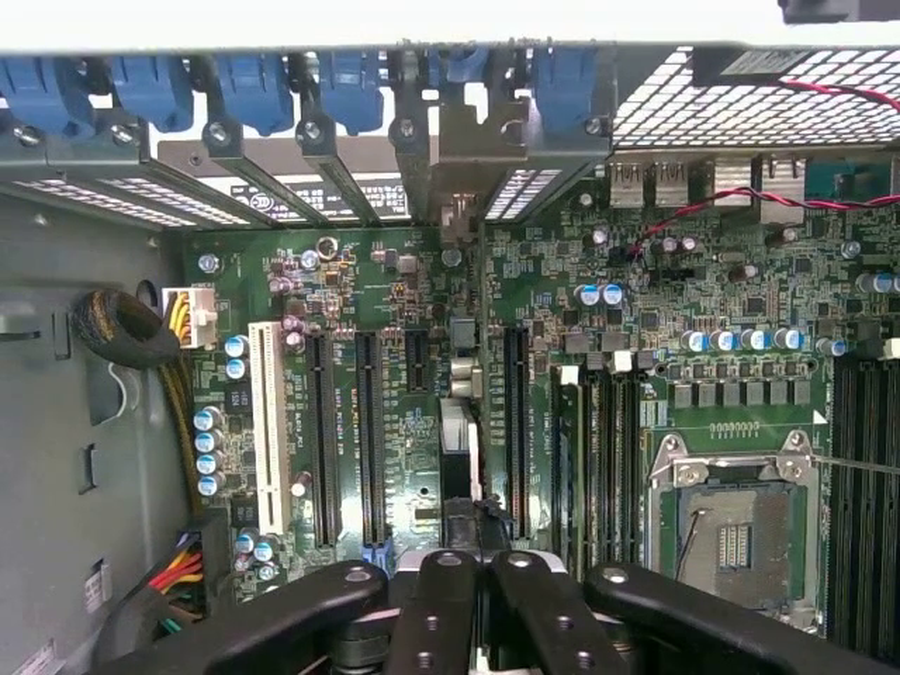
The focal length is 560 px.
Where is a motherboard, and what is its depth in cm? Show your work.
Position in the image: (657, 397)
Edge pixels: (193, 375), (879, 418)
Size in pixels = sqrt((879 - 193)**2 + (418 - 375)**2) = 687 px
Physical size ~ 29.4 cm
Depth = focal length * physical size / size in pixels = 560 * 29.4 / 687 = 24.0 cm
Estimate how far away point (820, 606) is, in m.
0.243
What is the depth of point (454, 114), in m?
0.119
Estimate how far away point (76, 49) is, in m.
0.078
